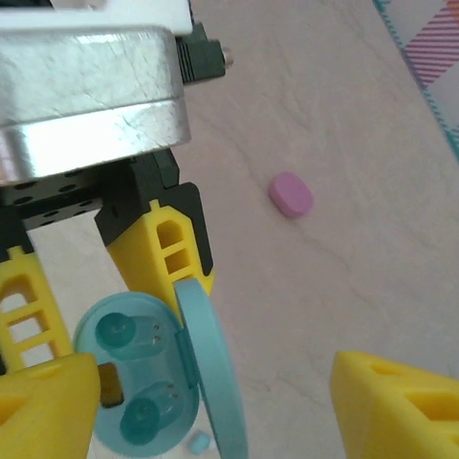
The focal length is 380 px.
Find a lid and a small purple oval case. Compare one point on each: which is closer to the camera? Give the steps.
Lid: pixel (206, 337), depth ≈ 10.6 cm
Small purple oval case: pixel (291, 195), depth ≈ 46.9 cm
Compare the depths: 10.6 < 46.9
Closer to the camera: lid
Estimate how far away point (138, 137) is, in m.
0.070
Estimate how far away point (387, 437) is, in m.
0.066
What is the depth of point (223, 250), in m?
0.449
